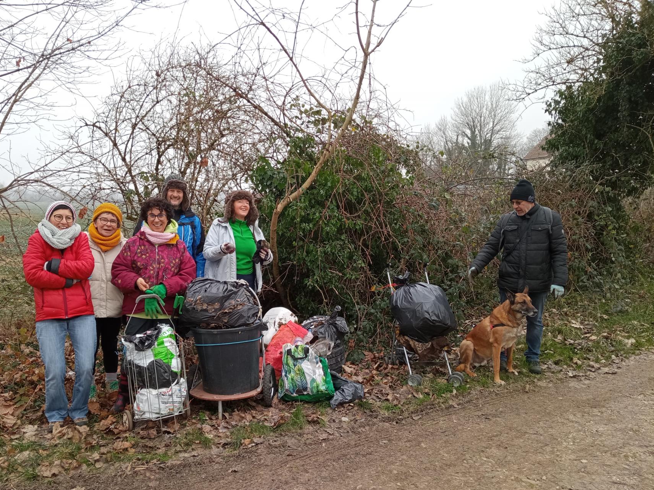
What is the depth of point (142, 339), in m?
3.943
